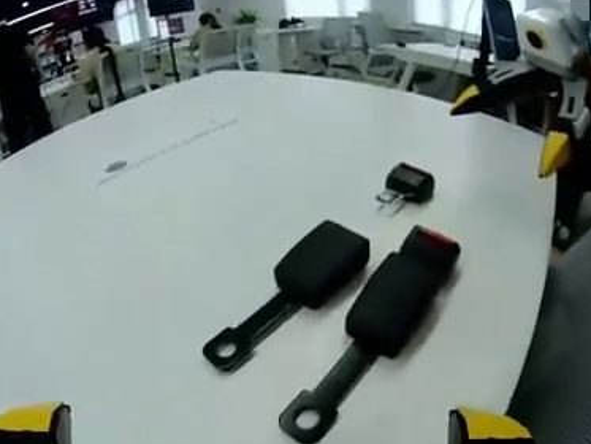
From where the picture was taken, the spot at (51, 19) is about 4148 millimetres away.
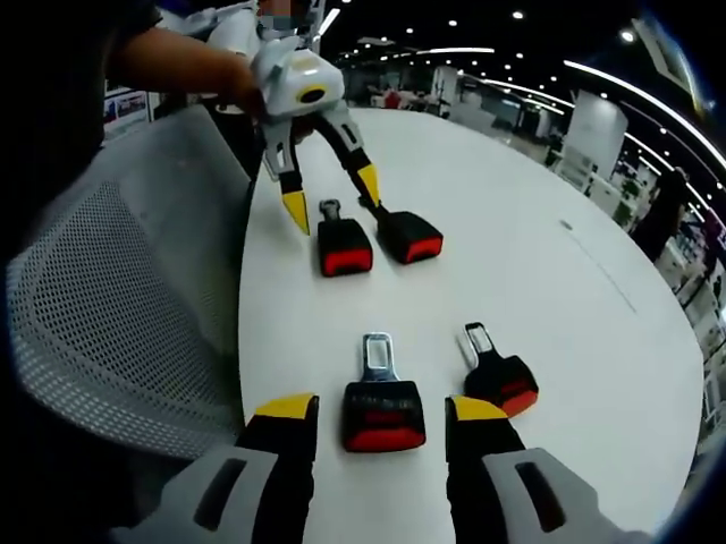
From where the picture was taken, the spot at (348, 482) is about 117 millimetres away.
